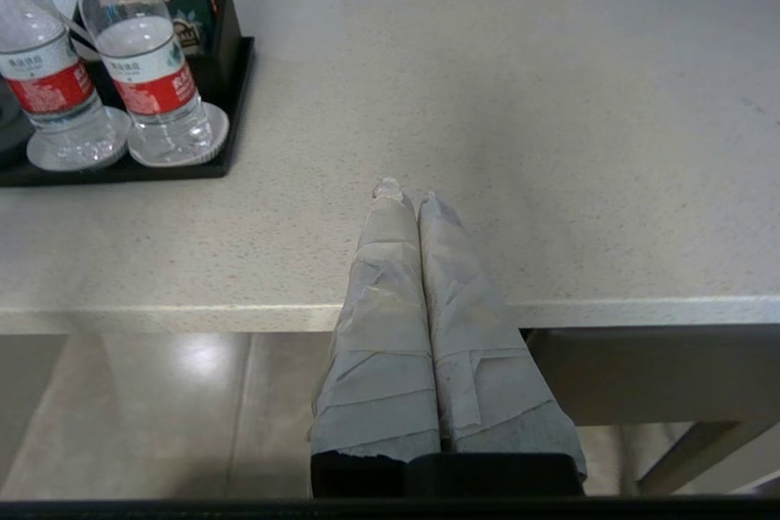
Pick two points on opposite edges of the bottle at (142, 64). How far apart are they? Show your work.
Physical span ≈ 6.1 cm
Edges: (111, 76), (181, 51)
Span in the image = √((181 − 111)² + (76 − 51)²) = 74 px
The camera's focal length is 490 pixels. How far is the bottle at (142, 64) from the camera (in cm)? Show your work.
Distance = focal length × physical span / span in the image = 490 × 6.1 / 74 = 40.4 cm
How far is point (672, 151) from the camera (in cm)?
48.9
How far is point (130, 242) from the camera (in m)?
0.440
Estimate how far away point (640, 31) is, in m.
0.657
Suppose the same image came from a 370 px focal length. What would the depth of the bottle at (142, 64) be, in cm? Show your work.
Distance = focal length × physical span / span in the image = 370 × 6.1 / 74 = 30.5 cm
